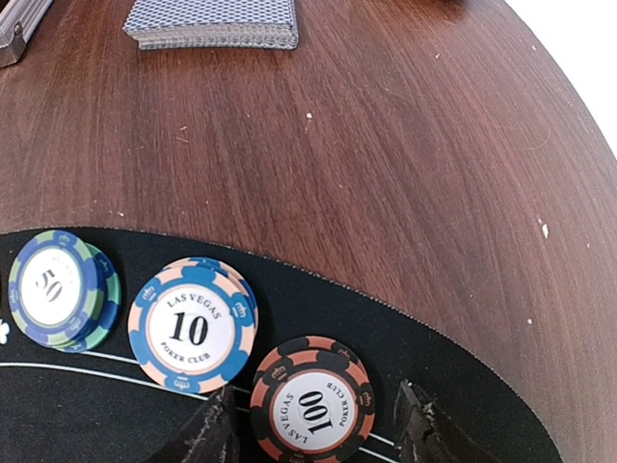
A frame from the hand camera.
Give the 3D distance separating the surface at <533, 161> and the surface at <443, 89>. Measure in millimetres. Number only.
72

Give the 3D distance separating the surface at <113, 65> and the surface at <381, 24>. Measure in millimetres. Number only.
164

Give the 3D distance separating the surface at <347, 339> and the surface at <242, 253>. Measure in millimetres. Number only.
47

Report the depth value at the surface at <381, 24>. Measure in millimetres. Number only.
183

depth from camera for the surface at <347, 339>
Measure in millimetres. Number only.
109

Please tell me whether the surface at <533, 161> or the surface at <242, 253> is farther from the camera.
surface at <533, 161>

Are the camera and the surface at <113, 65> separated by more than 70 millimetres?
yes

